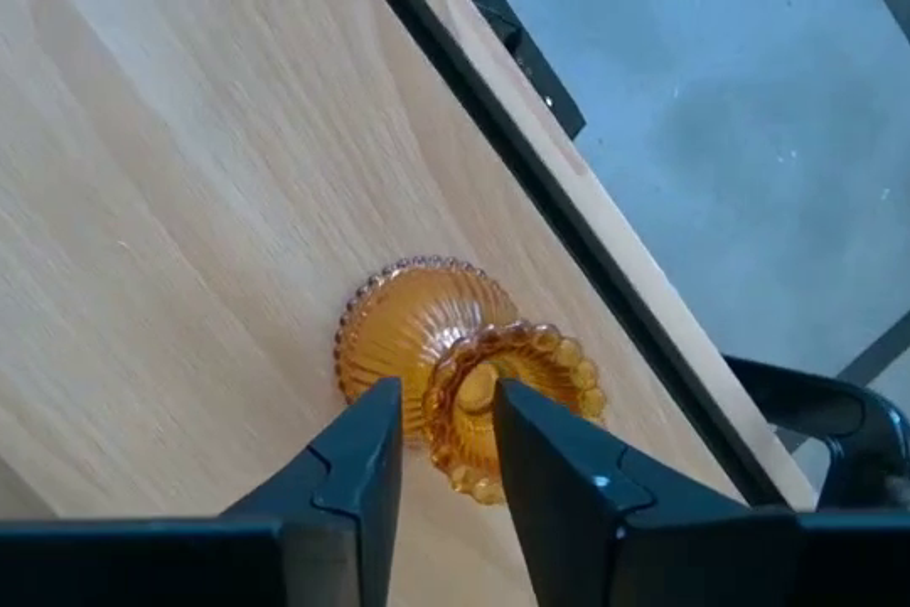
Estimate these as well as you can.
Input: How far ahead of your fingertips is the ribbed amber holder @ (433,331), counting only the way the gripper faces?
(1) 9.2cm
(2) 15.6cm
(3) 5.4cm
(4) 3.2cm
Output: (3)
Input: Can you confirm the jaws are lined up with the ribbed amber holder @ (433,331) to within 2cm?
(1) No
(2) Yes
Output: (2)
